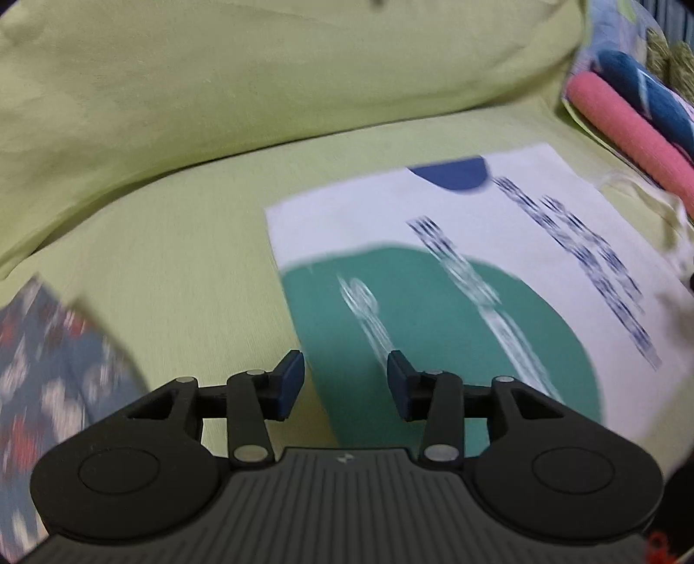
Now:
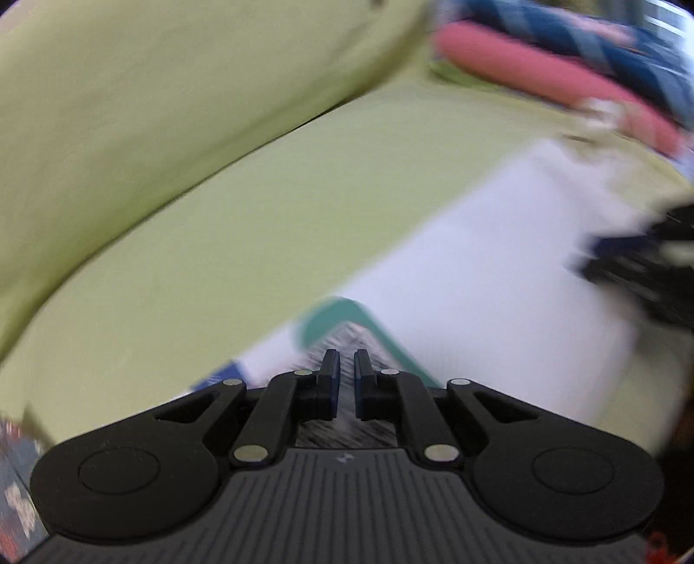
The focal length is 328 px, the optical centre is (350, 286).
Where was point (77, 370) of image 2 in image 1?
[180, 288]
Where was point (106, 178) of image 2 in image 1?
[252, 92]
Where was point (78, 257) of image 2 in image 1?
[185, 161]
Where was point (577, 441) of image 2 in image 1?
on the gripper
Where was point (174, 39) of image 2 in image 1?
out of view
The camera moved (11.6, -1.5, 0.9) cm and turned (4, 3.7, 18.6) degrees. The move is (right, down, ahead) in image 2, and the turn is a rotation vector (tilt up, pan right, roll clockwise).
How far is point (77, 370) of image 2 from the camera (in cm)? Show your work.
In image 1: (180, 288)
Lens distortion: too large to triangulate
Depth by eye ~ 22.4 cm
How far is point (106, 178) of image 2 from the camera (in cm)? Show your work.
In image 1: (252, 92)
Lens distortion: too large to triangulate
Depth by eye ~ 32.3 cm
